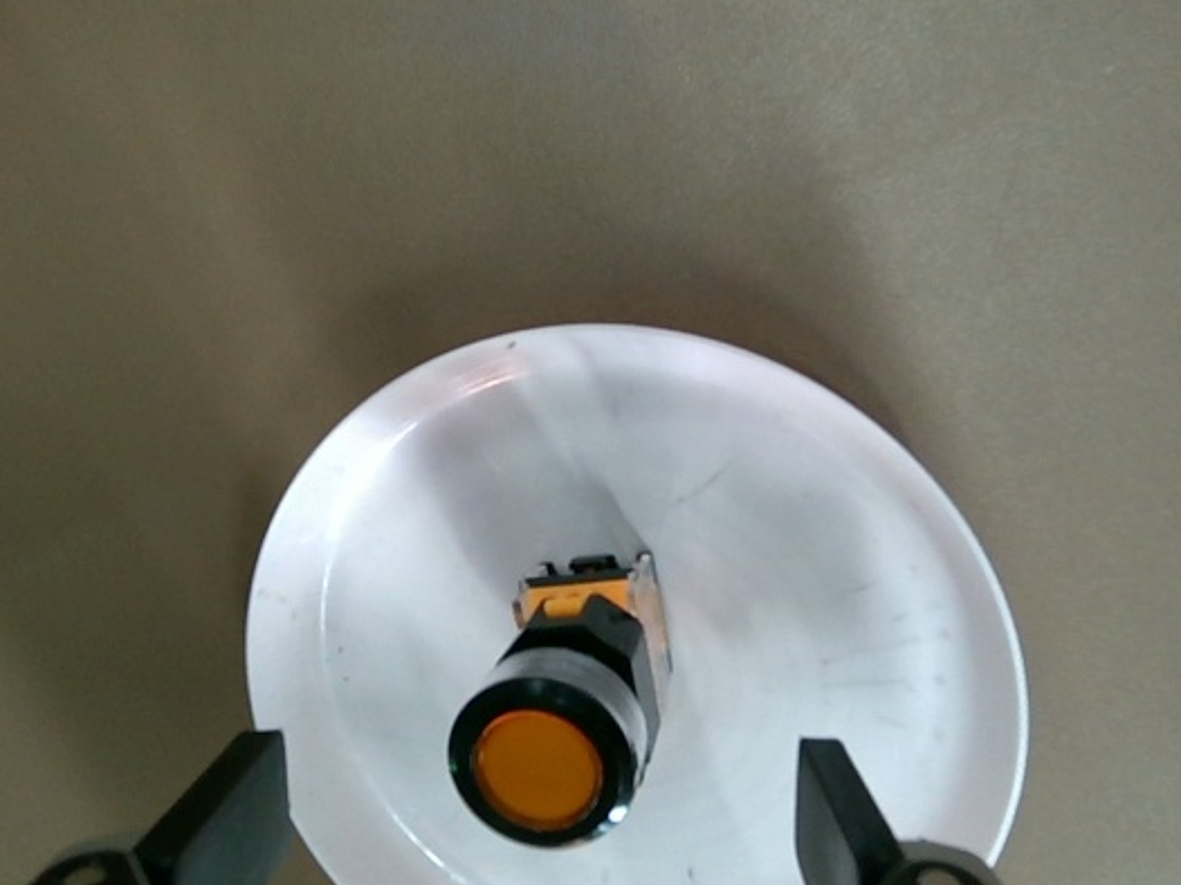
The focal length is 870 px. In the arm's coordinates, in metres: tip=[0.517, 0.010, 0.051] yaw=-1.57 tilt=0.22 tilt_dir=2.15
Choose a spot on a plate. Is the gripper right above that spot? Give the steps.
Plate: at (834, 596)
Where the gripper would land: (550, 758)
Gap right in the picture ≈ 0.055 m
Gap up in the picture ≈ 0.013 m
Picture right, in the arm's axes = (cos(yaw), sin(yaw)) = (cos(-1.57), sin(-1.57)) = (0.001, -1.000)
Picture up, in the arm's axes = (-sin(yaw), cos(yaw)) = (1.000, 0.001)
Move = gap right · picture right + gap up · picture up = 0.055 · (0.001, -1.000) + 0.013 · (1.000, 0.001) = (0.013, -0.055) m
Target = tip + move = (0.517, 0.010) + (0.013, -0.055) = (0.530, -0.045) m
Distance to move = √(0.013² + (-0.055)²) = 0.057 m
Lined up (within 0.02 m)? 0.057 ≥ 0.02, so no
